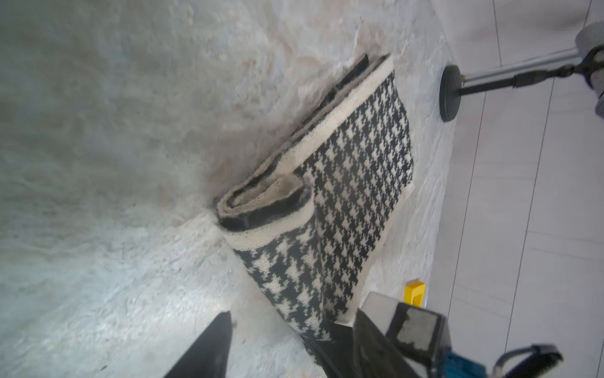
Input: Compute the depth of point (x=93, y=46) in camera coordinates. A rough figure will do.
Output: 11 cm
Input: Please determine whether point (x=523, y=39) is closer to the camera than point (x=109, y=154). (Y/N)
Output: N
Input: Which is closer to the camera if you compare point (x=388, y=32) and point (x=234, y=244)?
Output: Point (x=234, y=244)
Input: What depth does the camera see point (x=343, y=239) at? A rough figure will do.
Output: 26 cm
